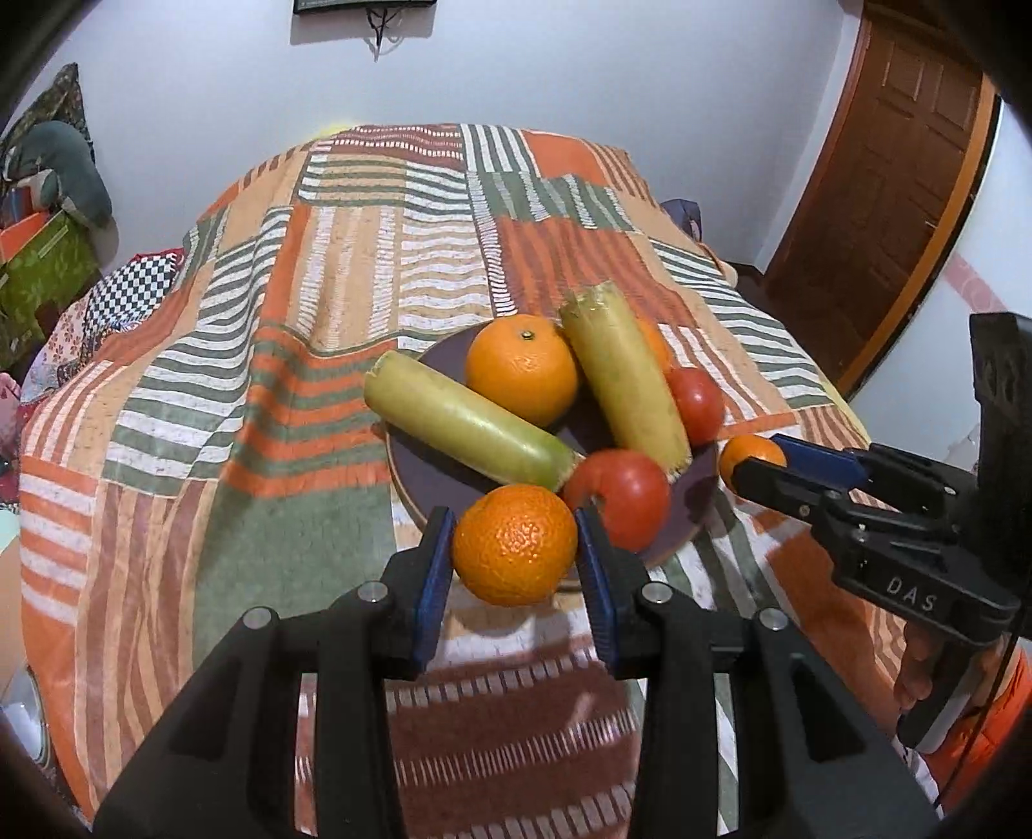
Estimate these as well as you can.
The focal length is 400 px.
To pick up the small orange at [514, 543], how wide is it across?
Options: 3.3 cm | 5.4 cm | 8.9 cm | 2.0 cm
3.3 cm
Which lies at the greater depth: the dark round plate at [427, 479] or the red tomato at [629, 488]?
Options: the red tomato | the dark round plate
the dark round plate
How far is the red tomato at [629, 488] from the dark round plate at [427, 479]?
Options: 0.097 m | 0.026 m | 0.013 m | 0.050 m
0.097 m
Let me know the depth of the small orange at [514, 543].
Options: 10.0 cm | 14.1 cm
10.0 cm
